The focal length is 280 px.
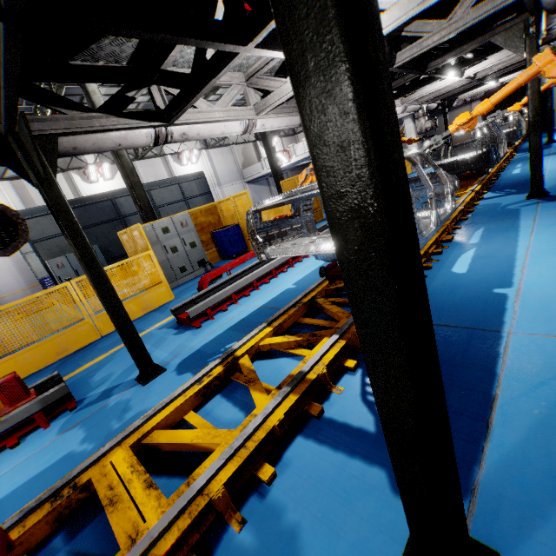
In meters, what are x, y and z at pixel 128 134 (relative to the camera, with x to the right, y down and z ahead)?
(-2.23, -2.14, 4.13)

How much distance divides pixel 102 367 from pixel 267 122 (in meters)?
5.90

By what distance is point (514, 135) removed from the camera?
1416 cm

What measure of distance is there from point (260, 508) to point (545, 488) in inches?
66.2

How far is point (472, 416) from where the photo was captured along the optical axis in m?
2.03

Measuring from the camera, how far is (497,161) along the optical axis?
904 centimetres

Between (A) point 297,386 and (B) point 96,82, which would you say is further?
(B) point 96,82

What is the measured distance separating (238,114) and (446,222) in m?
4.74

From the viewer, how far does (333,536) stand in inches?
63.9

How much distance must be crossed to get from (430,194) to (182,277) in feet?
25.5

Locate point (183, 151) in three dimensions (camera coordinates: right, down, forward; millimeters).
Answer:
(-8895, -11928, 26234)

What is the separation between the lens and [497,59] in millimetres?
8609

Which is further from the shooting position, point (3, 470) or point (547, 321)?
point (3, 470)

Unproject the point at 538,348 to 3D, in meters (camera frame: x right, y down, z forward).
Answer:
(2.24, 0.61, 2.39)

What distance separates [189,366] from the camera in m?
4.04

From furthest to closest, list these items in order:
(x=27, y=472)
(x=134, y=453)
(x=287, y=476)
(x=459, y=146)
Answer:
(x=459, y=146) > (x=27, y=472) > (x=134, y=453) > (x=287, y=476)

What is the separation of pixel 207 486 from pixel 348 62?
2.41 meters

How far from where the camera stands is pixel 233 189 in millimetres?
31547

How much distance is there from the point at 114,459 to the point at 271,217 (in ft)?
30.4

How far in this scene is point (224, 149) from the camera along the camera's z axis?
3077 cm

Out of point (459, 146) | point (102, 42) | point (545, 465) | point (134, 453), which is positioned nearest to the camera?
point (545, 465)

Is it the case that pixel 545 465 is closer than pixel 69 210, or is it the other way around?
pixel 545 465

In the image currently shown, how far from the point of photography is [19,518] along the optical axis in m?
2.13
